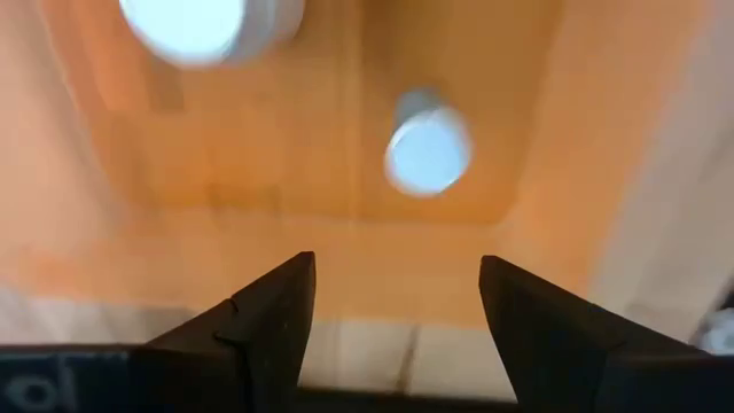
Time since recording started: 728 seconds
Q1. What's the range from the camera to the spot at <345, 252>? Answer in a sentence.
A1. The spot at <345, 252> lies at roughly 8.8 inches from the camera.

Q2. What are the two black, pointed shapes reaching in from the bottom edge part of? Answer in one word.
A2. Gripper

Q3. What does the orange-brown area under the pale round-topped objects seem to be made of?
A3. It looks like it is made of wood.

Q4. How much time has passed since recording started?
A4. 728 seconds

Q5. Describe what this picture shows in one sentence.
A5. A blurry view past two black gripper fingers shows two pale, round-topped objects on an orange-brown surface.

